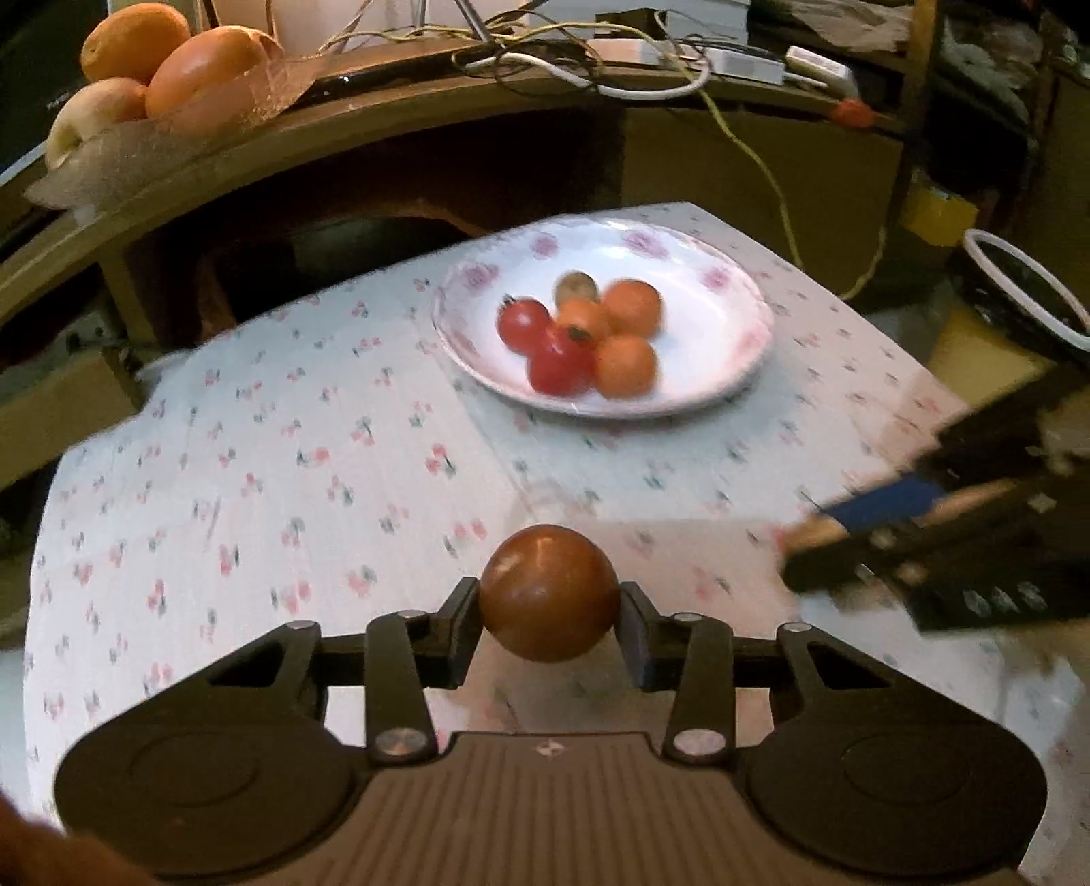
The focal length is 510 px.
Edge to edge, how wide is the dark red-brown tomato? I need it in centimeters. Answer: 4cm
Give me the range from the camera to the wooden desk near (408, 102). I need it in centimeters. Answer: 26cm
